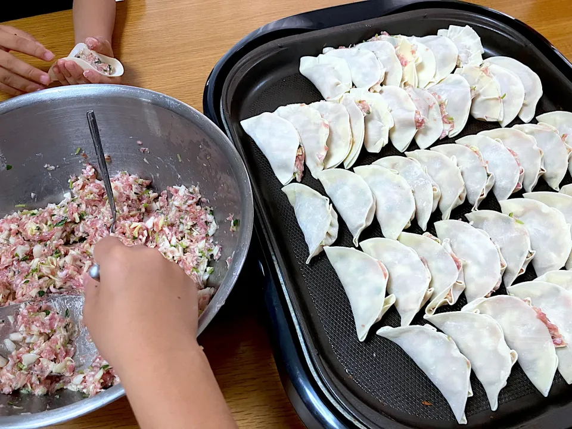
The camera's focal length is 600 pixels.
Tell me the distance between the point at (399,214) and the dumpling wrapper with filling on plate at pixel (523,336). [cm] 14.2
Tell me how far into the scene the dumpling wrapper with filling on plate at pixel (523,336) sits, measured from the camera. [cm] 47.8
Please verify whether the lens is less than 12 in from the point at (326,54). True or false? false
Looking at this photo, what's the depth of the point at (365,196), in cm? 53.2
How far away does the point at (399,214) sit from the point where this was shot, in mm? 533
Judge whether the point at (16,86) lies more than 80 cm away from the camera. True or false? false
